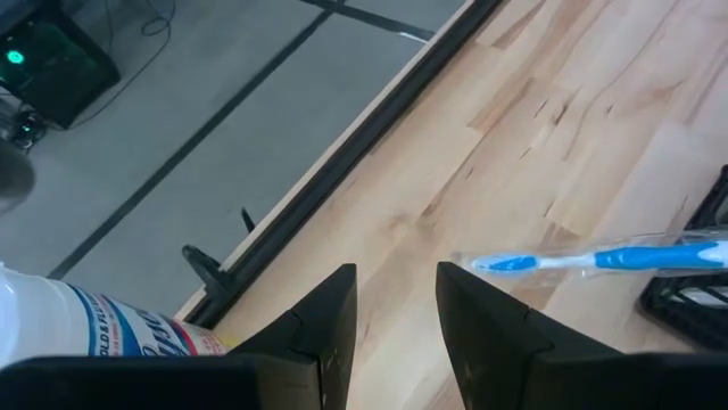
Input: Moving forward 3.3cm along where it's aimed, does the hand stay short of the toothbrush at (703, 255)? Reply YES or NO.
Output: YES.
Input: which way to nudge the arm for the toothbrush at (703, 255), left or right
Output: From what I can see, right.
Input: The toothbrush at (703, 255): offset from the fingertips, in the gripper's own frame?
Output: You'd move 15.9cm right, 2.9cm down and 6.8cm forward.
